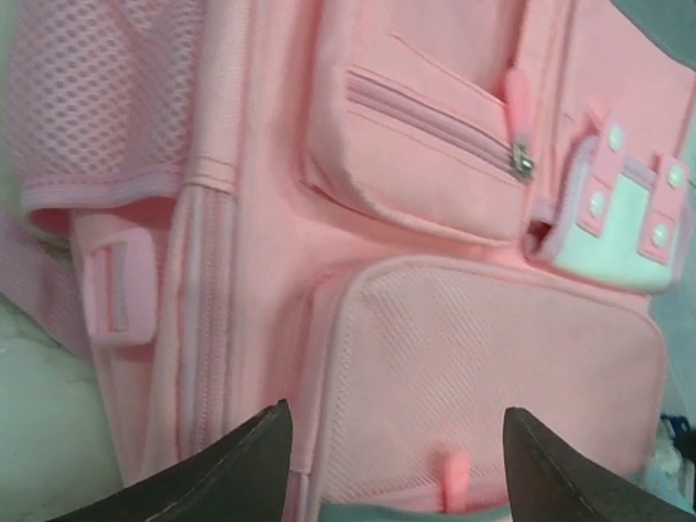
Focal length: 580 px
**How far does the arm still need to advance before the fingertips are even with the bag @ [433, 161]?**
about 9.6 cm

**L/R offset to the bag @ [433, 161] from the tips?**
right: 1.1 cm

